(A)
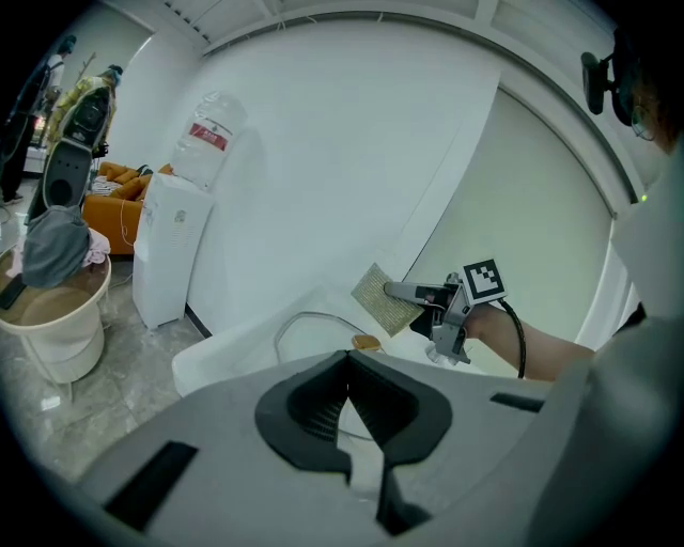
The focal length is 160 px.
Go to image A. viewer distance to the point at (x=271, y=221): 66.9 centimetres
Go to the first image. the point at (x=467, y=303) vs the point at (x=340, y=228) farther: the point at (x=340, y=228)
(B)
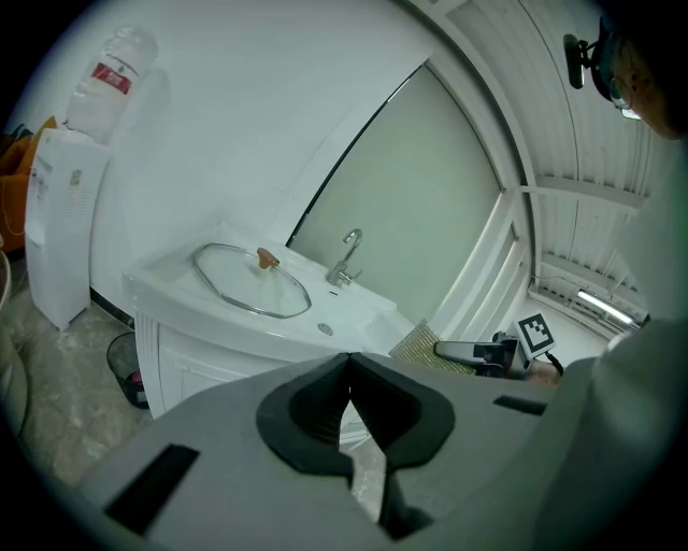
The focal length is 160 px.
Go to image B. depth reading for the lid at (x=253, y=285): 34.4 centimetres
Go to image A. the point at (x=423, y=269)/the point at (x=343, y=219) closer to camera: the point at (x=343, y=219)
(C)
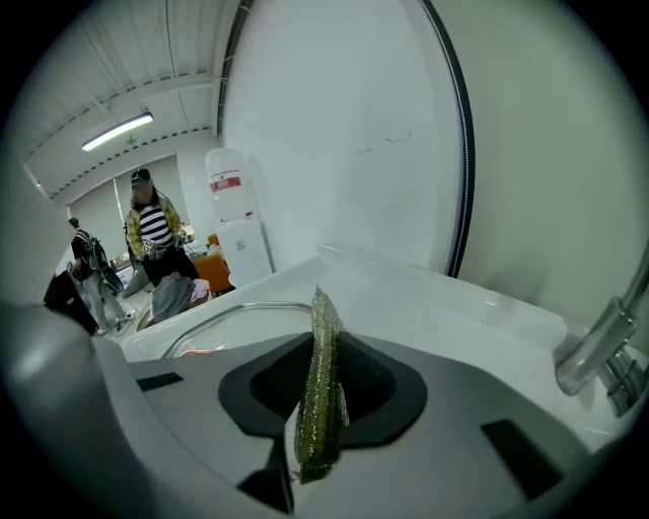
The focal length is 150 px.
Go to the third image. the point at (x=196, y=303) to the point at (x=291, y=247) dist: 82.2 centimetres
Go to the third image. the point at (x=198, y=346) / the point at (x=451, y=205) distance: 48.7 centimetres
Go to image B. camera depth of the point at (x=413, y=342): 25.2 centimetres
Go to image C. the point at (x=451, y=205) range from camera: 21.9 centimetres
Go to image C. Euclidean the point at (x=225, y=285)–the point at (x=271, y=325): 170.8 centimetres
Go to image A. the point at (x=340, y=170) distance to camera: 58.4 centimetres
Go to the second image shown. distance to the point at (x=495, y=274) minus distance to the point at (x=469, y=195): 62.7 centimetres
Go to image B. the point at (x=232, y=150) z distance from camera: 47.2 centimetres
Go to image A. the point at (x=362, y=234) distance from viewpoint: 58.2 centimetres
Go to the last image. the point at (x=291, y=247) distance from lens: 70.7 centimetres
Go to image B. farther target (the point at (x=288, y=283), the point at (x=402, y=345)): the point at (x=288, y=283)
